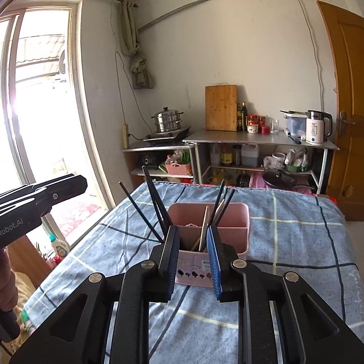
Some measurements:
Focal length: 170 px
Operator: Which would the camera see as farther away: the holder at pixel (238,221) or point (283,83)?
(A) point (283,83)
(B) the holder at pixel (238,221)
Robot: (A) point (283,83)
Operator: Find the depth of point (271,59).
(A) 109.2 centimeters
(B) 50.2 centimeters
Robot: (A) 109.2 centimeters
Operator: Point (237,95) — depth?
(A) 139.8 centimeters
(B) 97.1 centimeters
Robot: (A) 139.8 centimeters
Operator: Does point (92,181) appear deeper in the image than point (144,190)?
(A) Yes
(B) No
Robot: (A) Yes
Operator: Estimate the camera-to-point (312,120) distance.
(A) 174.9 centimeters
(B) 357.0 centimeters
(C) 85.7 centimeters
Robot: (C) 85.7 centimeters
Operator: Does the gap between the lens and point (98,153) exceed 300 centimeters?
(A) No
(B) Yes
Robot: (A) No
